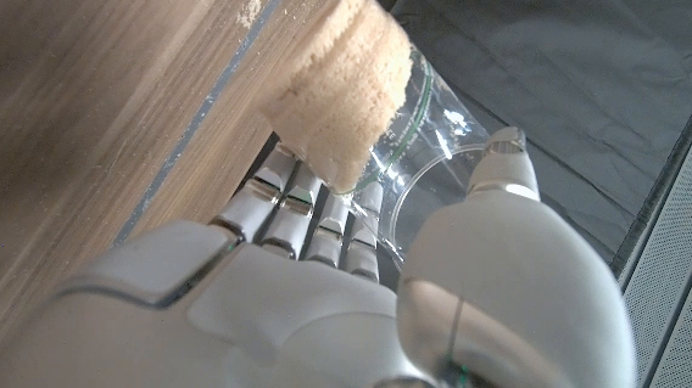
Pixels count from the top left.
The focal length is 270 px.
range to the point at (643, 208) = 0.645 meters.
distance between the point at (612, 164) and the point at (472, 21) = 0.468 meters.
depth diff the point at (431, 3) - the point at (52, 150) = 0.435 meters.
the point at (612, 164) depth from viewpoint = 0.636 meters.
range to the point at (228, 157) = 0.408 meters.
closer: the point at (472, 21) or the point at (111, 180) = The point at (111, 180).
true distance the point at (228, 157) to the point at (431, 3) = 0.534 meters.
